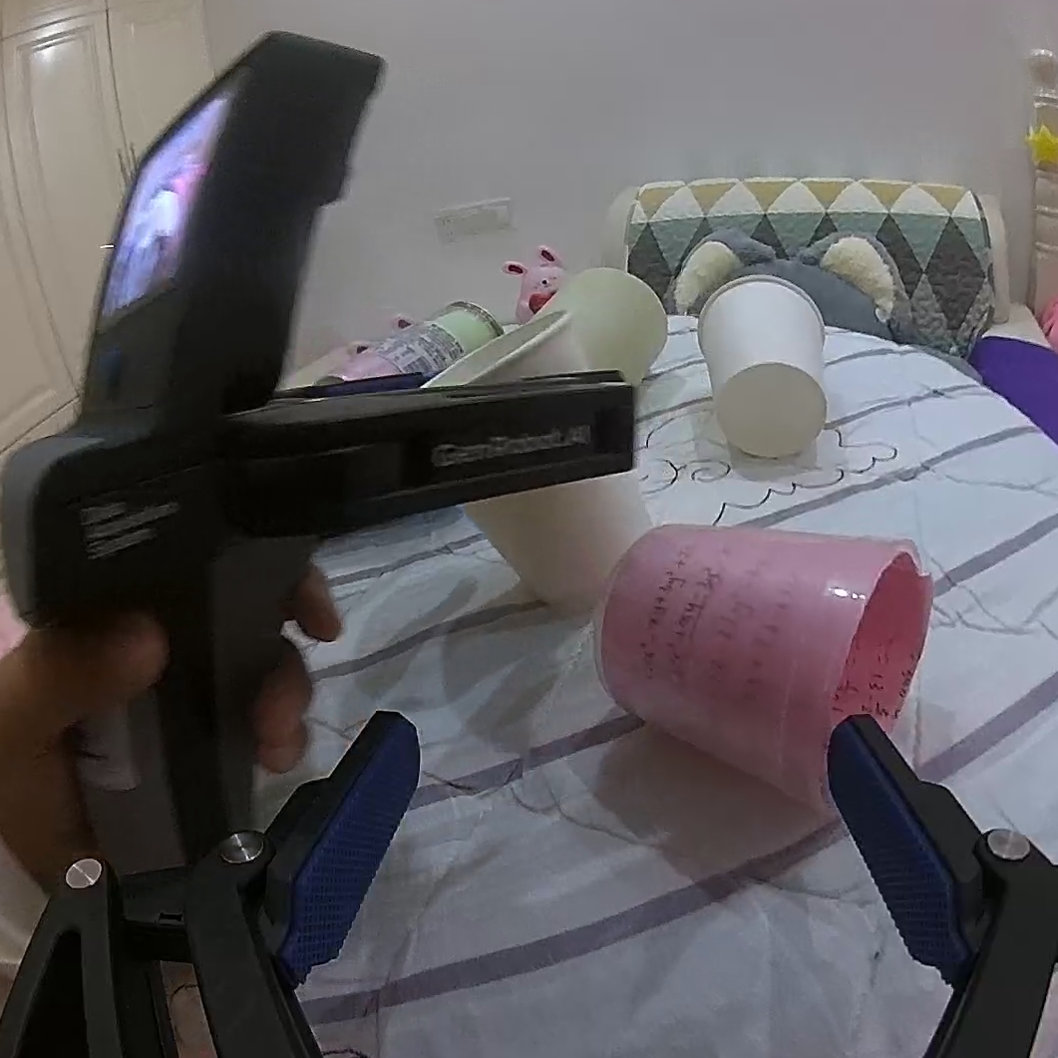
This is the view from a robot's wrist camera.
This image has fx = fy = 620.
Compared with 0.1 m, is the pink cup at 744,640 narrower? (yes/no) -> yes
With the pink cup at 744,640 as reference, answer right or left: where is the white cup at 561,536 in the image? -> left
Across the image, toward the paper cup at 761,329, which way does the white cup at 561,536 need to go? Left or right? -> right
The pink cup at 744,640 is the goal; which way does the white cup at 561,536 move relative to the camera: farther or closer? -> closer
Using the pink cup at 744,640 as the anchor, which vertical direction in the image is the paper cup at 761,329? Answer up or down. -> up
